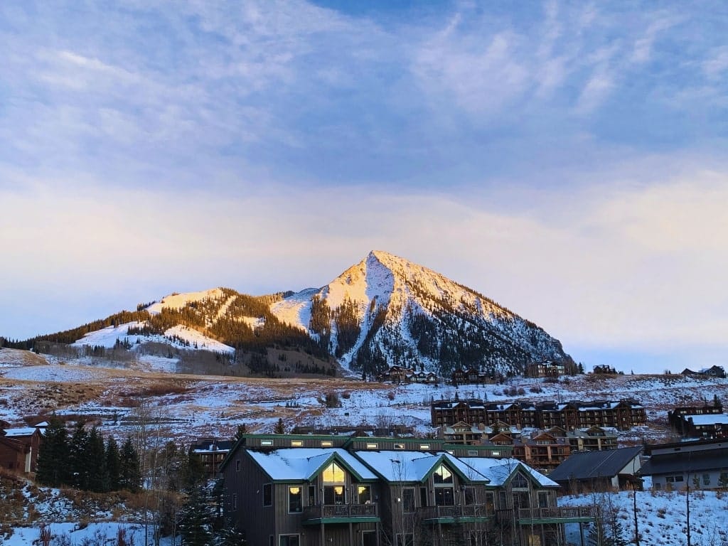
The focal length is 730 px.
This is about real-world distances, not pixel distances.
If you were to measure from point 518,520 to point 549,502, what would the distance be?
170 inches

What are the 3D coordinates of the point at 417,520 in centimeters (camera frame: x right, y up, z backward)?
(337, -1551, -4569)

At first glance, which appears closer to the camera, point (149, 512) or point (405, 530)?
point (405, 530)

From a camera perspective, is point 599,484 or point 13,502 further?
point 599,484

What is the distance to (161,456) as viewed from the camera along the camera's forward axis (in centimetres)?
7781

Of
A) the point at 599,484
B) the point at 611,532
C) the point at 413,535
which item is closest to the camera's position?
the point at 413,535

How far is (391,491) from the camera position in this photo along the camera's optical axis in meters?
46.6

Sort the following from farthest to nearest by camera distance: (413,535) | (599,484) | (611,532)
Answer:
(599,484) → (611,532) → (413,535)

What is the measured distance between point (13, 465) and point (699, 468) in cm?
5974

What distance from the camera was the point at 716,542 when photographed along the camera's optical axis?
4612 cm

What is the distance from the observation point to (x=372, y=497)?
4681 centimetres

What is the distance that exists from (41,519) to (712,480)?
53615mm

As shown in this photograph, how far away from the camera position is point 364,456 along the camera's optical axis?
50.0 meters

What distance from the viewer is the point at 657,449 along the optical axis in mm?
71375

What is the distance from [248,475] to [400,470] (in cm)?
994

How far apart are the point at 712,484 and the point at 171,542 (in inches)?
1789

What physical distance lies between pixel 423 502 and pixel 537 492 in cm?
905

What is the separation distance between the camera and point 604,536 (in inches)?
1837

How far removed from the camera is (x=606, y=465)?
220 ft

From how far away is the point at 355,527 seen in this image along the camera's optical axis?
45.1 meters

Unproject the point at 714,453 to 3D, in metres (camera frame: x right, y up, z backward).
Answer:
(31.27, -16.16, -65.00)

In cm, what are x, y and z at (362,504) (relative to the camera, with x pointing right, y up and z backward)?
(-11, -1445, -4544)

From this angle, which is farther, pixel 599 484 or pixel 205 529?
pixel 599 484
